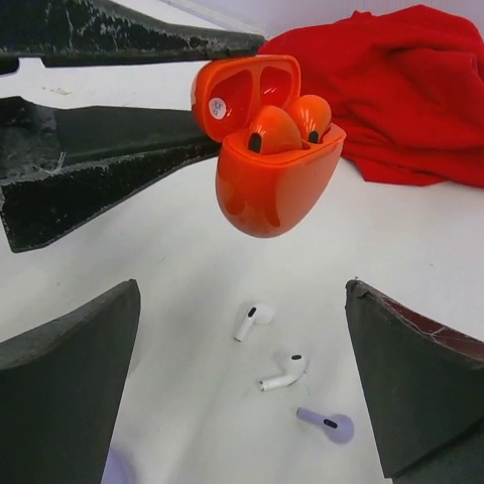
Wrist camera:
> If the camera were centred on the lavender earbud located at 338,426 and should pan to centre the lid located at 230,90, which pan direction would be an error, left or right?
right
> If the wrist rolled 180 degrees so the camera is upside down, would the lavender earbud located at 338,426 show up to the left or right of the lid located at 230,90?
left
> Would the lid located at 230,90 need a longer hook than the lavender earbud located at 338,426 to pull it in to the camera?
no
